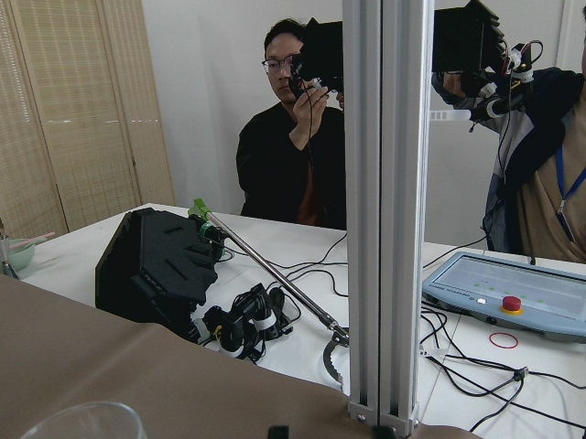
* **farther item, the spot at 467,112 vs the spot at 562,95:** the spot at 562,95
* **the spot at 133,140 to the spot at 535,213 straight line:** 188.7 cm
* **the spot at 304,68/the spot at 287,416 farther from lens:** the spot at 304,68
